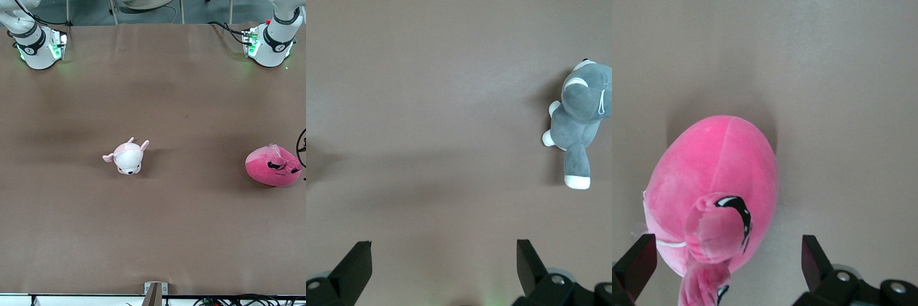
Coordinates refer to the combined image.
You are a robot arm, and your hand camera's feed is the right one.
Needed: the hand-frame displacement taking the fingertips to the toy at 711,185. Reply in plain English.
I can touch the toy at 711,185 with my fingertips by moving 2.0 cm to the left, 3.0 cm up and 6.2 cm forward.

